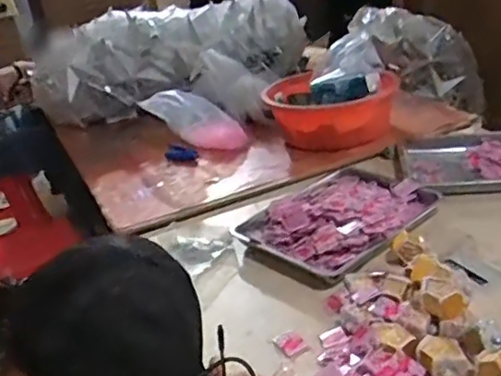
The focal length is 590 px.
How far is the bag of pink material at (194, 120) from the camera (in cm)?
192.1
